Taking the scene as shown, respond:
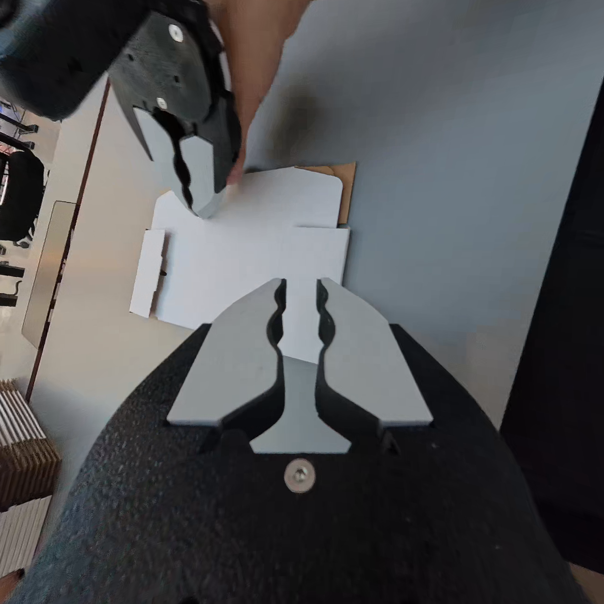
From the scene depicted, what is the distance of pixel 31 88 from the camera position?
0.087m

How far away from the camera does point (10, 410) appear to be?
0.391 meters

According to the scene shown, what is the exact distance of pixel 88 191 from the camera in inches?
15.85

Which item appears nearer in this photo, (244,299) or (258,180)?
(244,299)

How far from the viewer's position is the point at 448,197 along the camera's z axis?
158mm

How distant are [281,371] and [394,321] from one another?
0.151 ft

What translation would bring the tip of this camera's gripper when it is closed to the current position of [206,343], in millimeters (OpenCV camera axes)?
(-33, 25, -55)

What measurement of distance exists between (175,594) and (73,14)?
16.2 cm

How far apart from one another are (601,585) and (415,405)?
15.1 cm

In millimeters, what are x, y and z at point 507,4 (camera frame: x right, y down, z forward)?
(124, -180, 153)

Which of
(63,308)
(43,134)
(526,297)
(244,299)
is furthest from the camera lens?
(43,134)

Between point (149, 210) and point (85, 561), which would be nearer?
point (85, 561)

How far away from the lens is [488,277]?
0.144 metres

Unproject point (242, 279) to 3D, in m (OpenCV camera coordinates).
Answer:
(-0.054, -0.021, 0.231)

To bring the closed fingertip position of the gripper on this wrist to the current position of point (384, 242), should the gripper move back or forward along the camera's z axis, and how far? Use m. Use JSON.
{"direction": "forward", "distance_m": 0.031}

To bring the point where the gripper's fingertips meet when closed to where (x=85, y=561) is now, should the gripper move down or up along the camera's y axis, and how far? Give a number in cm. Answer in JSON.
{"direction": "down", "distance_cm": 5.1}

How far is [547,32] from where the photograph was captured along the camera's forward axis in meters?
0.143

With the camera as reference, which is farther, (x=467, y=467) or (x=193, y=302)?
(x=193, y=302)

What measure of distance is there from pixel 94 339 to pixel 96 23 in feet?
1.172

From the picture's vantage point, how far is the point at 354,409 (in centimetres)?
6.9

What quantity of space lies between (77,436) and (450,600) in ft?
1.490

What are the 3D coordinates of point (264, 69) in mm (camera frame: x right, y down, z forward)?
(-24, -148, 161)

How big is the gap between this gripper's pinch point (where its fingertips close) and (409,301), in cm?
7.3

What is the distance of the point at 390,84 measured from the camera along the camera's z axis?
0.183 meters

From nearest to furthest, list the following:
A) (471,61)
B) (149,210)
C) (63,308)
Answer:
(471,61) → (149,210) → (63,308)

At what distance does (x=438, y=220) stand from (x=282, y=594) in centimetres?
17.8

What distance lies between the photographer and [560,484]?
123mm
